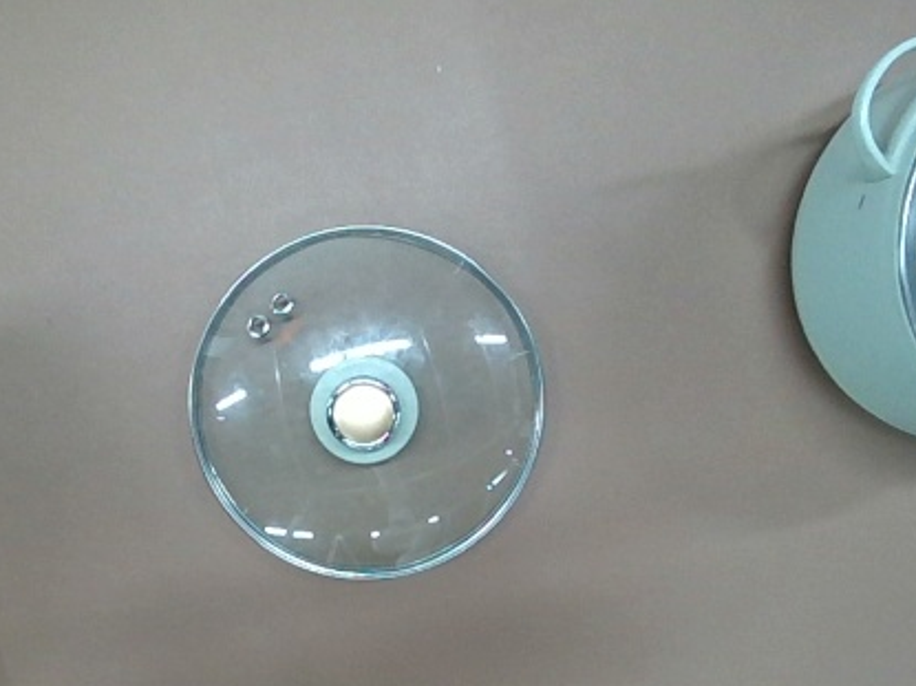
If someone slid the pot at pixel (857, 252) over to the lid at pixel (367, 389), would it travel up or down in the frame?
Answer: Down.
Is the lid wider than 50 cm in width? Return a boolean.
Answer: False
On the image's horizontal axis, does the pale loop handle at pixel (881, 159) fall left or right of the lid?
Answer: Right.
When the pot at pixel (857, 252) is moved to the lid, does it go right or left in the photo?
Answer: Left.
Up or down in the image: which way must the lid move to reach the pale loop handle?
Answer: Up.
